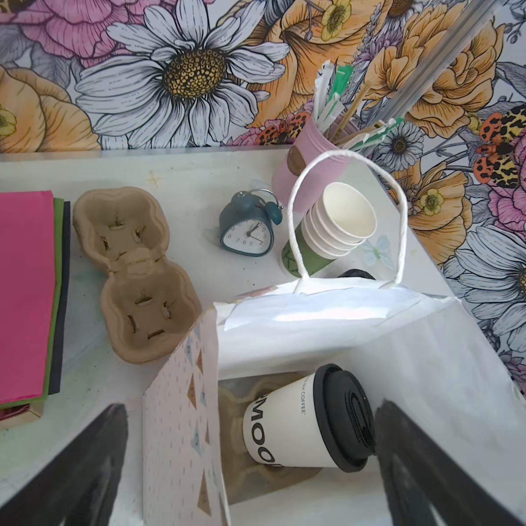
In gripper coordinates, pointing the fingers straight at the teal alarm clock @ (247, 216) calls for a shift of 3 mm to the left and 62 mm down.
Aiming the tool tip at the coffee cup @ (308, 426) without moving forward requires 53 mm to the right and 163 mm down.
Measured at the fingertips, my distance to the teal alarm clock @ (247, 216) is 357 mm.
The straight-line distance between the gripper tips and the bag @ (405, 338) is 225 mm.
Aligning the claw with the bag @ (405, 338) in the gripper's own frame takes 141 mm to the right and 98 mm down.
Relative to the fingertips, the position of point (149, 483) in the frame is lower.
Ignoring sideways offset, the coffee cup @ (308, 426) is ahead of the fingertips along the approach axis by 111 mm.
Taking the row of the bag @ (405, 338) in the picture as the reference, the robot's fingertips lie below it.
